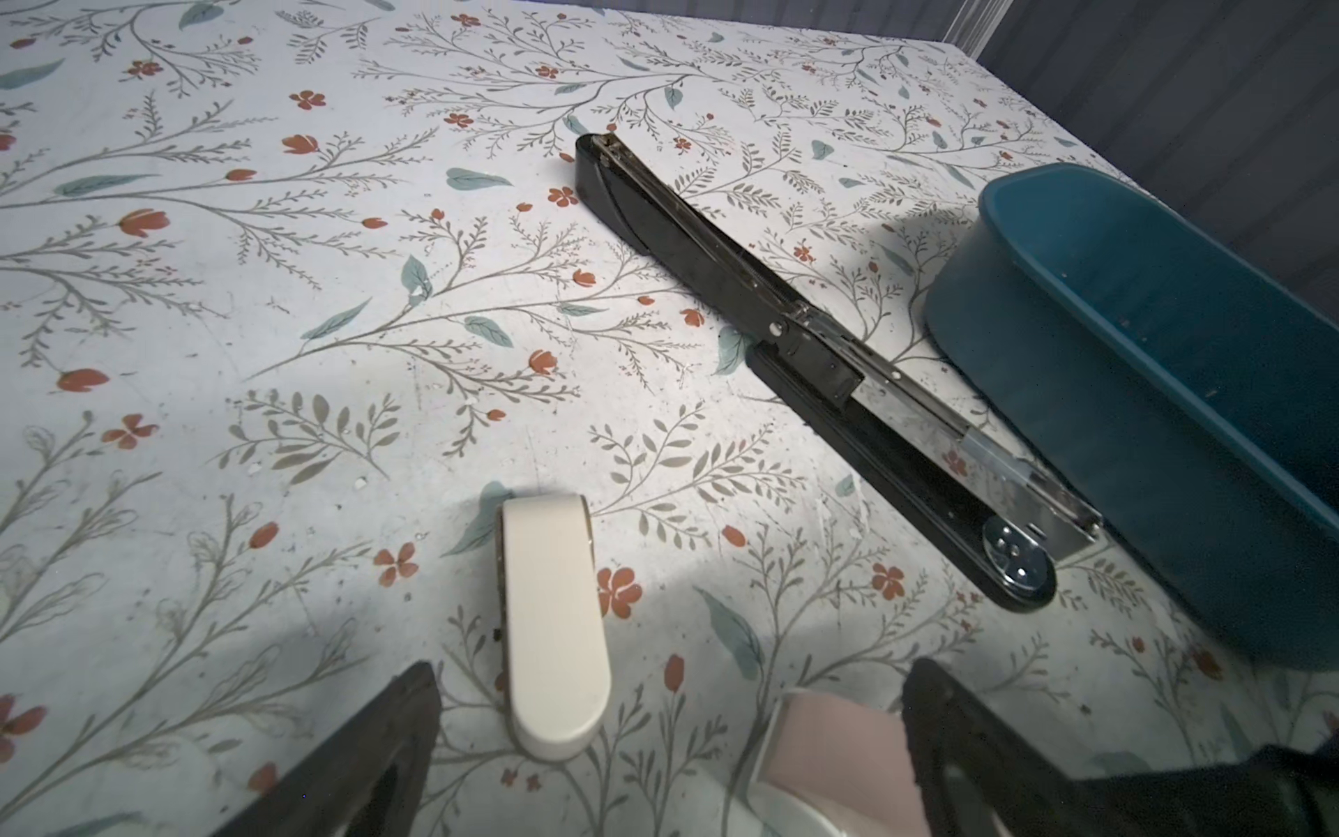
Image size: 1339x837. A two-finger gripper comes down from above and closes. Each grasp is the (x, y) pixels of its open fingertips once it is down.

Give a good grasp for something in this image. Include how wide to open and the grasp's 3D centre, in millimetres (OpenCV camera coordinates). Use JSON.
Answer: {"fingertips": [[465, 638], [627, 612]], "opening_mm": 45, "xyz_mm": [-35, 56, 136]}

